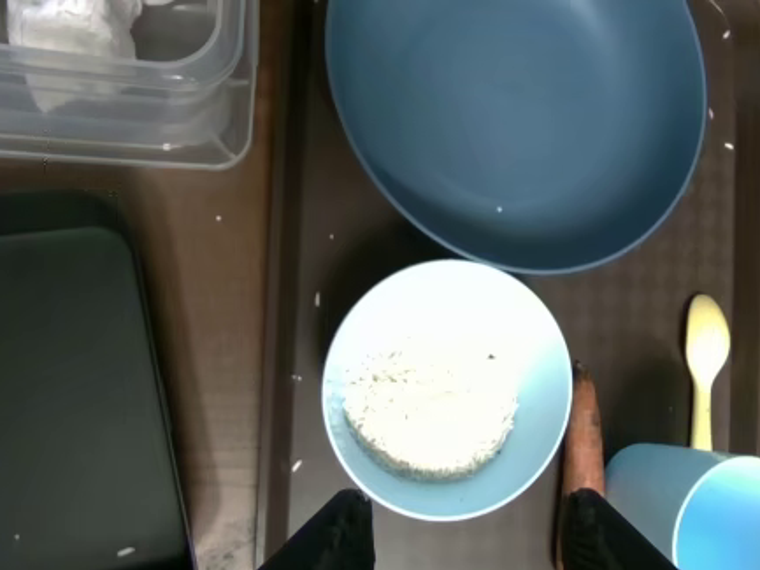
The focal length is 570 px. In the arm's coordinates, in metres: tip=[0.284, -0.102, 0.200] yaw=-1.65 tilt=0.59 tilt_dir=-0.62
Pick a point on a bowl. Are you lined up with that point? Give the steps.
Bowl: pixel (451, 300)
Where the gripper would land: (335, 406)
Error right in the image ≈ 0.059 m
Error up in the image ≈ 0.050 m
Image right, in the arm's axes = (cos(yaw), sin(yaw)) = (cos(-1.65), sin(-1.65)) = (-0.079, -0.997)
Image up, in the arm's axes = (-sin(yaw), cos(yaw)) = (0.997, -0.079)
Move = error right × image right + error up × image up = 0.059 × (-0.079, -0.997) + 0.050 × (0.997, -0.079) = (0.045, -0.063) m
New position = tip + move = (0.284, -0.102) + (0.045, -0.063) = (0.329, -0.165) m
Length of the move = √(0.045² + (-0.063)²) = 0.077 m
Lined up (within 0.02 m)? 0.077 ≥ 0.02, so no
